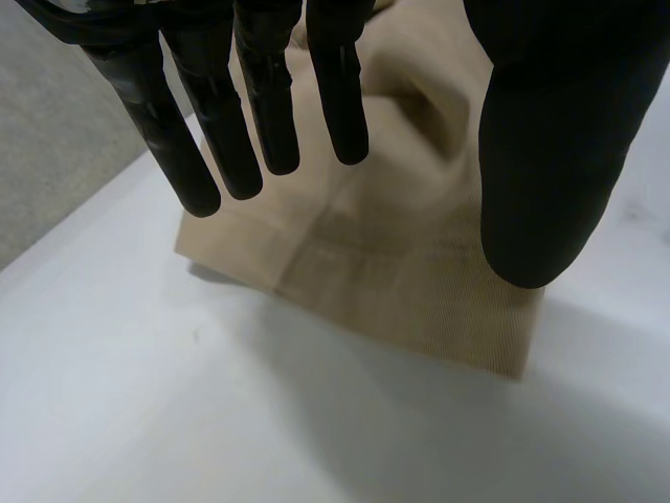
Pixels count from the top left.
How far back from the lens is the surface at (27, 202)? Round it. ~57cm
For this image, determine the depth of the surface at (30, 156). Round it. ~56cm
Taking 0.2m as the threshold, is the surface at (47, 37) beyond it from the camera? Yes
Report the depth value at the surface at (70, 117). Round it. ~58cm
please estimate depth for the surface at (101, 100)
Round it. ~60cm
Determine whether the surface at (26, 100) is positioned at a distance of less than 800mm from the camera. Yes
